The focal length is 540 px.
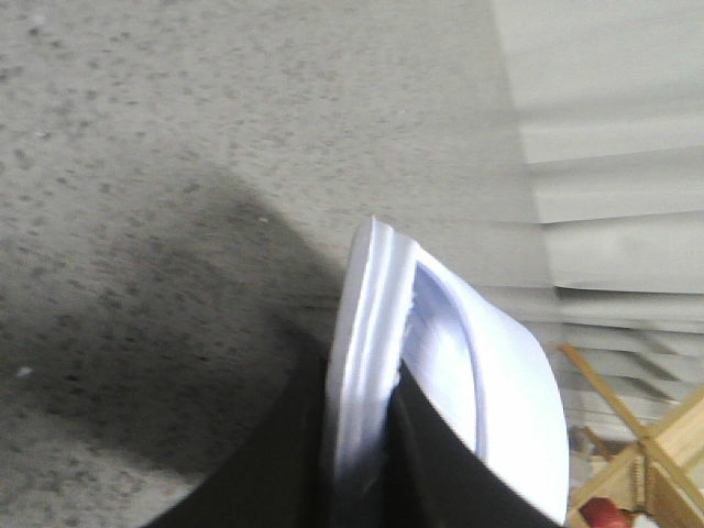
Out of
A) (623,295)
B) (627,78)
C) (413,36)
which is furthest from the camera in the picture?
(623,295)

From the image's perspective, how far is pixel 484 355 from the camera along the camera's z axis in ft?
0.43

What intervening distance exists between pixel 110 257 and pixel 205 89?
0.219 ft

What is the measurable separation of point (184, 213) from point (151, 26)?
5.7cm

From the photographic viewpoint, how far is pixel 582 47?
1.825 ft

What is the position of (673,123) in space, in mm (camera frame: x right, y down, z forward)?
(331, -122, 565)

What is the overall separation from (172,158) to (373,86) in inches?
6.03

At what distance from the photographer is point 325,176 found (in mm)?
253

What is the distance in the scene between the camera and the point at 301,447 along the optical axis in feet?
0.26

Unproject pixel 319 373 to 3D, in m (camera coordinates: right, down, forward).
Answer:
(-0.006, 0.025, 0.102)

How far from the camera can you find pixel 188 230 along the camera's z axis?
17.9 centimetres

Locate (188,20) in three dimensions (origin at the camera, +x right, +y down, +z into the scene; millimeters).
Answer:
(-53, -72, 177)

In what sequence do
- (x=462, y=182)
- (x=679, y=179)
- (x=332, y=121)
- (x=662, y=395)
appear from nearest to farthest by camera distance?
(x=332, y=121) < (x=462, y=182) < (x=679, y=179) < (x=662, y=395)

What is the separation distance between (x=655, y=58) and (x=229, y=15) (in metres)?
0.50

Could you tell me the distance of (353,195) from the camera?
0.913 ft

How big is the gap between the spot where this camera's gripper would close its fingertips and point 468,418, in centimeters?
4.4

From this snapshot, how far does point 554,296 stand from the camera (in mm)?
877

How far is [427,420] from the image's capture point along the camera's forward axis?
0.09 m

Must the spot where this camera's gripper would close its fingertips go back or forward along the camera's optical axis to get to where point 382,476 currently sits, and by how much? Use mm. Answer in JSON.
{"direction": "back", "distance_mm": 28}

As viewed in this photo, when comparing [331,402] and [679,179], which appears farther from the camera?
[679,179]

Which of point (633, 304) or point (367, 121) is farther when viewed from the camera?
point (633, 304)

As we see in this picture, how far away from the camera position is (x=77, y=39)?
0.471ft

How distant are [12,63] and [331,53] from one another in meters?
0.15

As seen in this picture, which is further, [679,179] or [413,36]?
[679,179]

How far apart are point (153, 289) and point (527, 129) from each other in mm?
551

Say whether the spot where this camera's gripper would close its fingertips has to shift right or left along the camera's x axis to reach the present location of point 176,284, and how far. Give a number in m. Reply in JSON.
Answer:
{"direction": "left", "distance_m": 0.056}

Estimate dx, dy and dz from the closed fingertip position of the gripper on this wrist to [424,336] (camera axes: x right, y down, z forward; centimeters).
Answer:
(2.0, -0.7, 3.2)
